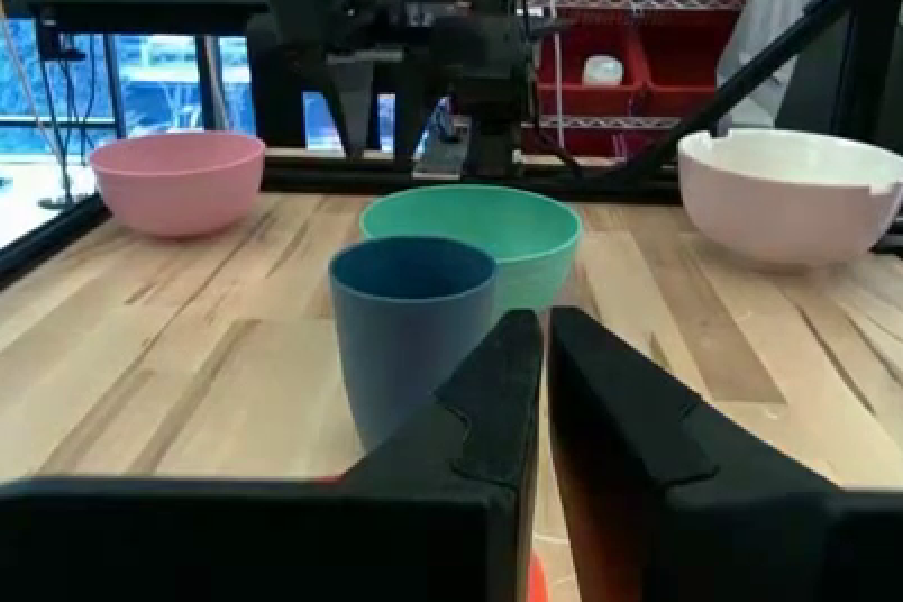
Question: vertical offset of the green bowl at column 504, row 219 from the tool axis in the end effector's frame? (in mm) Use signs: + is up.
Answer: -110

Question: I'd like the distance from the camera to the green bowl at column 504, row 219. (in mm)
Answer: 493

